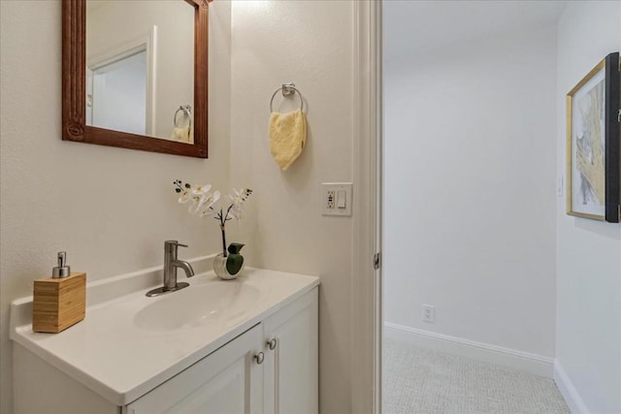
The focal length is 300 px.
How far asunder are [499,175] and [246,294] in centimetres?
194

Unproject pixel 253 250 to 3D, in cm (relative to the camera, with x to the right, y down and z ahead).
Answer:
(-26, 20, 138)

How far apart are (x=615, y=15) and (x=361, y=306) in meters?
1.60

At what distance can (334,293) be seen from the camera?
120 cm

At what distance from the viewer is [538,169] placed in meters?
2.01

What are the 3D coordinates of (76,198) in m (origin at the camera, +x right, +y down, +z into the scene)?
(-0.70, -0.03, 0.89)

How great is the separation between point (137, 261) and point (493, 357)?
238cm

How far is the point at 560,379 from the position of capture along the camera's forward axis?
6.07 feet

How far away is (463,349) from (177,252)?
7.16ft

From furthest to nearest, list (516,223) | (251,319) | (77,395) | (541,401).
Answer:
(516,223), (541,401), (251,319), (77,395)

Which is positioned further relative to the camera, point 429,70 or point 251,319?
point 429,70

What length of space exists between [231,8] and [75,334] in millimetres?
1453

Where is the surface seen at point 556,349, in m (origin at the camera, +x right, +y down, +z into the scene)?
(1.63, 0.94, 1.97)

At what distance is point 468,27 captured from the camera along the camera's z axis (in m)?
2.06

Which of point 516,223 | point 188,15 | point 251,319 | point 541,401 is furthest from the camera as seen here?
point 516,223

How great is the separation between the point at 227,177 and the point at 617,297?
1.77m

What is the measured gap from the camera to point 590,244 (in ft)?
4.83

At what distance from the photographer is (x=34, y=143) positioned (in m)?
0.81

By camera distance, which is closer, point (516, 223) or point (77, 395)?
point (77, 395)

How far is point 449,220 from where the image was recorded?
89.8 inches

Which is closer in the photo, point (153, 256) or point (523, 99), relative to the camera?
point (153, 256)

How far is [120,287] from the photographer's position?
978 millimetres

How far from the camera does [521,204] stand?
205 centimetres
